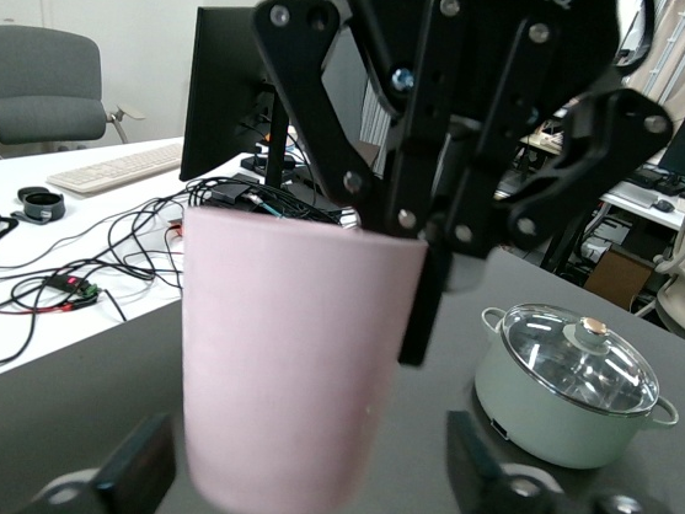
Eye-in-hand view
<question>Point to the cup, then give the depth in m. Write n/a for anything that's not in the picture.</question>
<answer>column 289, row 362, 0.12 m</answer>
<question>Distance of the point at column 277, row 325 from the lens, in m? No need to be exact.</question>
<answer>0.11 m.</answer>
